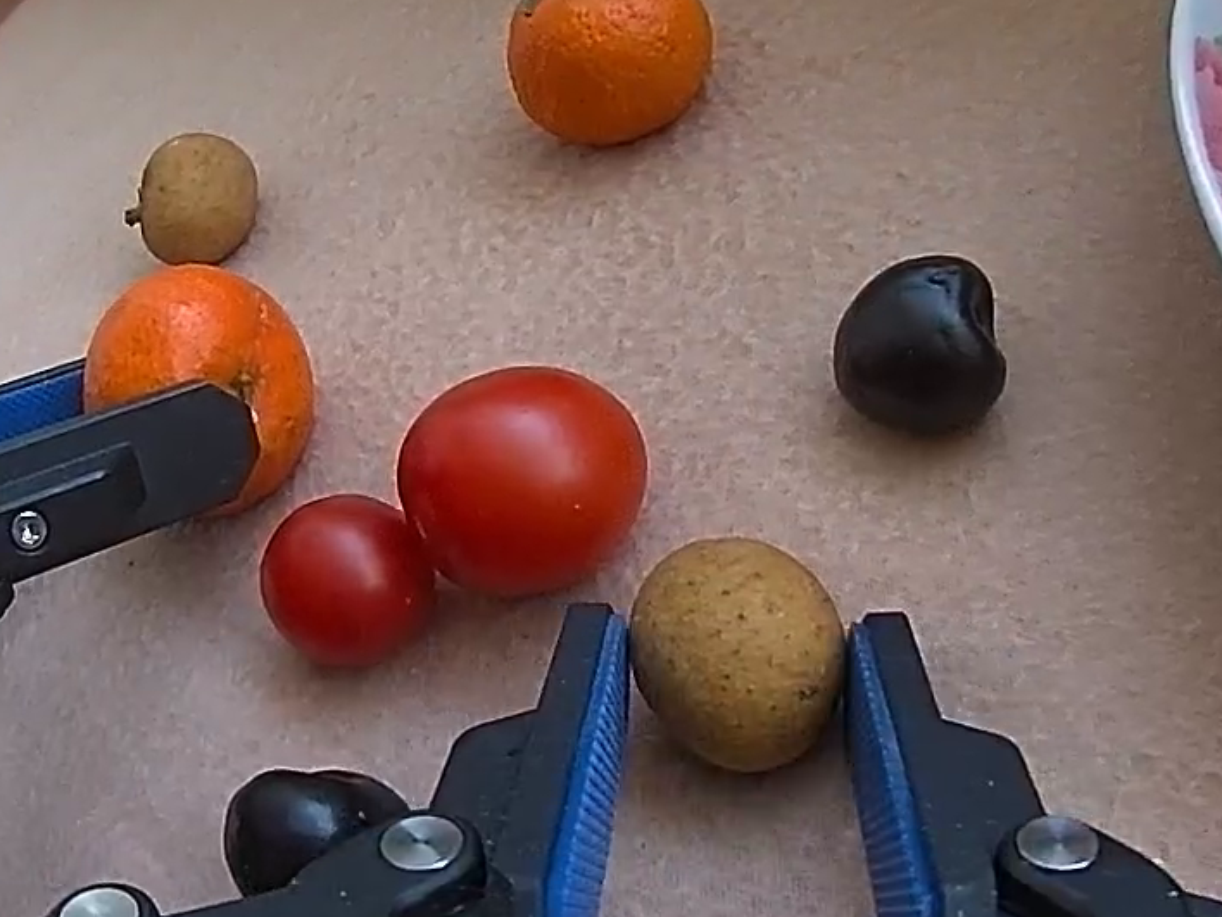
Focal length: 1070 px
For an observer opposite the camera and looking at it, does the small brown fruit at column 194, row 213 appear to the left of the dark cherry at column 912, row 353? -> No
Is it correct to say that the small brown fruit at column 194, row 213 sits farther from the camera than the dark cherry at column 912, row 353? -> Yes
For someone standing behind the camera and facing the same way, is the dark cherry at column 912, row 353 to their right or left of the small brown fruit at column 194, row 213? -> Right
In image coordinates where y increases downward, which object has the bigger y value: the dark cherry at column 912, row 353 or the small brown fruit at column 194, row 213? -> The dark cherry
